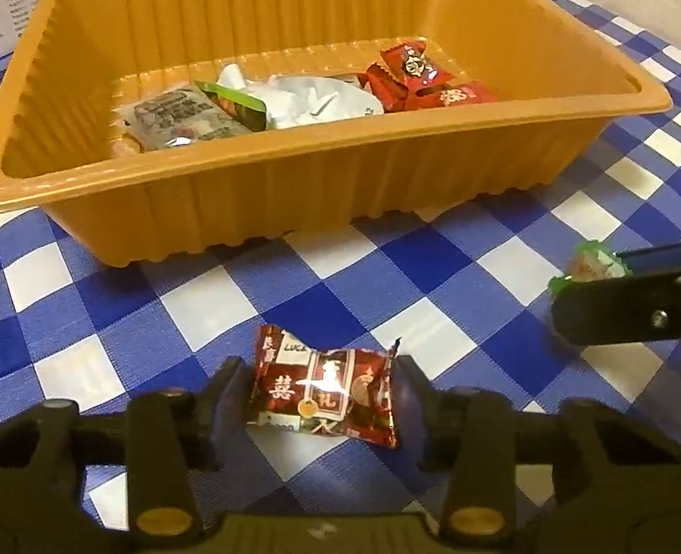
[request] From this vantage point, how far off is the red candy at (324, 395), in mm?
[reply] 152
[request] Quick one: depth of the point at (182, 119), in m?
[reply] 0.227
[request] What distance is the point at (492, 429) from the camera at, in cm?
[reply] 8.6
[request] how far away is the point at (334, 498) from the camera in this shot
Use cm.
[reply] 15.0
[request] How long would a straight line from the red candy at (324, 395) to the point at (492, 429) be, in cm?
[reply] 7.3
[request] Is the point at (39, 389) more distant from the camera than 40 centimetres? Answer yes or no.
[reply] No.
